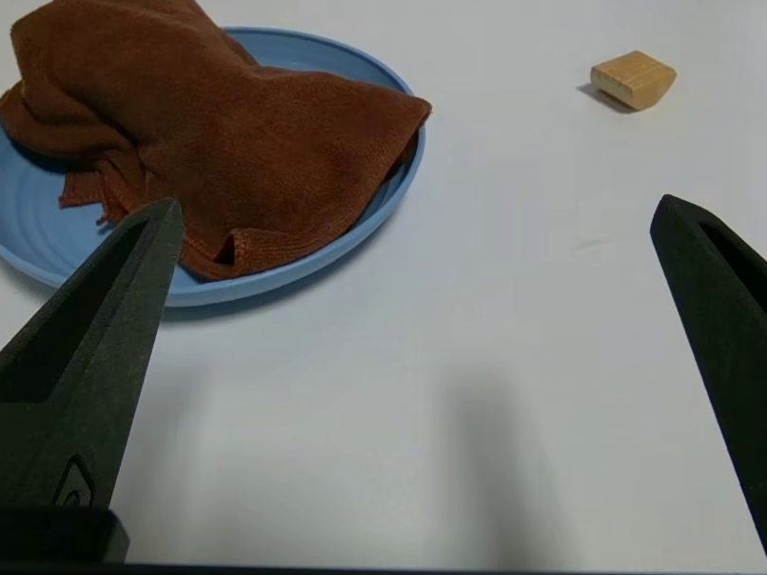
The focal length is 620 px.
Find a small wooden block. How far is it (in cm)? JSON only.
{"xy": [633, 78], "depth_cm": 33.0}
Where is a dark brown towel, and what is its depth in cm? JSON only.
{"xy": [204, 120], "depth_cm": 23.9}
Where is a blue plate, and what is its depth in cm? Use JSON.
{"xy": [14, 200], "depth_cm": 26.7}
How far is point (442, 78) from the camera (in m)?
0.37
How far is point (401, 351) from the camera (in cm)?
22.5
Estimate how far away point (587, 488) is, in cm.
18.8
